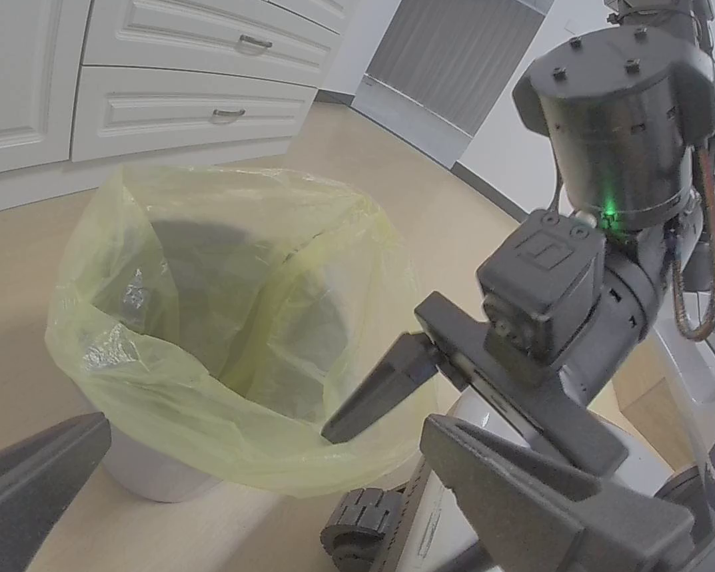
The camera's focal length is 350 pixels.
Relative to the camera, is point <492, 418> nearer than point <508, 307>? Reply YES or NO.
Answer:
NO
For this image, determine the depth of point <570, 377>. Answer in a sentence.
Answer:
I'd estimate 0.126m.
How far away does point <453, 110> sit from the point where this was shot? Tell me briefly.
Answer:
5.311m or so.
